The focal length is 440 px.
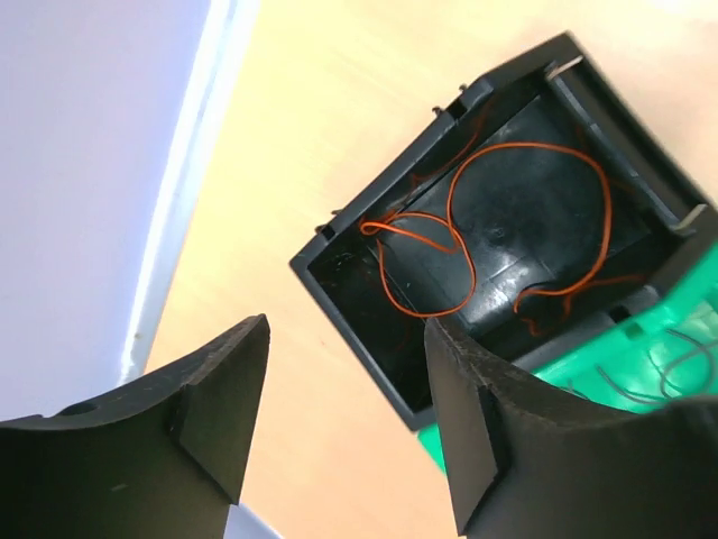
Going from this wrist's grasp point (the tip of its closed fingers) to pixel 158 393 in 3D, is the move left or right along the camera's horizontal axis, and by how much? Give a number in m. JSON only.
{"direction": "left", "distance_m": 0.033}

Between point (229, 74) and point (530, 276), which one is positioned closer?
point (530, 276)

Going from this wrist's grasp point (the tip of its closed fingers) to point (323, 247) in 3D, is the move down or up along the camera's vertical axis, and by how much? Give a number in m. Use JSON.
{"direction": "up", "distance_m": 0.032}

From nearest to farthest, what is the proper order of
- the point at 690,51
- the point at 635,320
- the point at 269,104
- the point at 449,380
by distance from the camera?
the point at 449,380 < the point at 635,320 < the point at 690,51 < the point at 269,104

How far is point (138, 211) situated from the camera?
1.277 feet

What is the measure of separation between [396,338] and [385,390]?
1.47 inches

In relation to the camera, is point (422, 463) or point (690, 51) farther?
point (422, 463)

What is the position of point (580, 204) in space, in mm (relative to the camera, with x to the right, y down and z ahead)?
(126, -41, 252)

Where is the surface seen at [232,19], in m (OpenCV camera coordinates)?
(-0.098, -0.194, 0.329)

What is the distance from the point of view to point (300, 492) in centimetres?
41.2

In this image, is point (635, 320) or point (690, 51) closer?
point (635, 320)

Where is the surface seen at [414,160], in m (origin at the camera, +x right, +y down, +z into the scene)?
(0.025, -0.055, 0.208)

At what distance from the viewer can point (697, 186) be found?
207 millimetres

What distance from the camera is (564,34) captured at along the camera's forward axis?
21.2cm

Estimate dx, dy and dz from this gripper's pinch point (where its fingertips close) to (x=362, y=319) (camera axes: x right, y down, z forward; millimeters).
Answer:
(6, 9, 107)

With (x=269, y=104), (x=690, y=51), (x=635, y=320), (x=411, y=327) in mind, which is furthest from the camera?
(x=269, y=104)

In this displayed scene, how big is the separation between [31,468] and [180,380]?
42 mm

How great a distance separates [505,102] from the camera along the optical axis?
0.714 ft

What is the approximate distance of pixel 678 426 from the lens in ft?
0.115

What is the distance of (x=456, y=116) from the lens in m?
0.196

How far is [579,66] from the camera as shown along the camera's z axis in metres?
0.207

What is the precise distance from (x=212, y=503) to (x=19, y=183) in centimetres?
29.4

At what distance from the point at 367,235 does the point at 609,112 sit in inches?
5.78

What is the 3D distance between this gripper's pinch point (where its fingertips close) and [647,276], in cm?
13.8

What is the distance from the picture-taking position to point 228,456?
4.09 inches

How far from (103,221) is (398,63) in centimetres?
27.0

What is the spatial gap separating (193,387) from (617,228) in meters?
0.245
